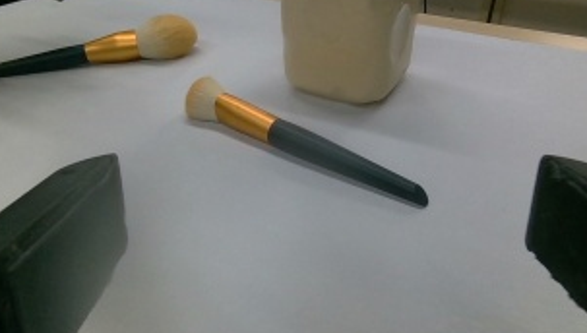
what depth is the point at x=128, y=103 at
[cm] Number only. Answer: 31.1
Looking at this photo, what's the depth of the cup at x=349, y=4 in cm? Number only. Answer: 25.1
Find the depth of the point at x=310, y=109. [cm] Number only. Answer: 29.8
what depth is the point at x=308, y=272 at
[cm] Number only. Answer: 18.7
Tell me the distance from the viewpoint to the point at x=409, y=268. [cm] Number only. Answer: 18.8
the depth at the point at x=312, y=16 in cm? Number only. Answer: 26.7
What's the camera's distance to the point at x=524, y=312 in cm? Number only. Answer: 16.9
